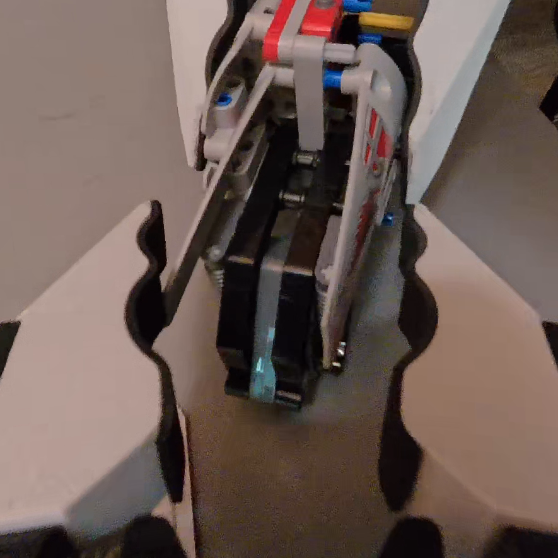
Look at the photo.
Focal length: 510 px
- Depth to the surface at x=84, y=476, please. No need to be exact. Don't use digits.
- Seven centimetres.
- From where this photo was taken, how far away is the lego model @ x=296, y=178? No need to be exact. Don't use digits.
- Fifteen centimetres.
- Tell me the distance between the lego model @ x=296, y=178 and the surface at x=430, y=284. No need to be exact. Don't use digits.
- Six centimetres.
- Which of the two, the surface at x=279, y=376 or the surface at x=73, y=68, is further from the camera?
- The surface at x=73, y=68.
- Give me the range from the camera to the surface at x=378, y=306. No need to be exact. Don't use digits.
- Twenty centimetres.
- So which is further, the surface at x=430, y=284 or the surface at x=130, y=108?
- The surface at x=130, y=108.
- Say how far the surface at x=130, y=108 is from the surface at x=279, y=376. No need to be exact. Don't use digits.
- Sixteen centimetres.
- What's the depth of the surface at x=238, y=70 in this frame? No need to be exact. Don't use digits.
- Fourteen centimetres.
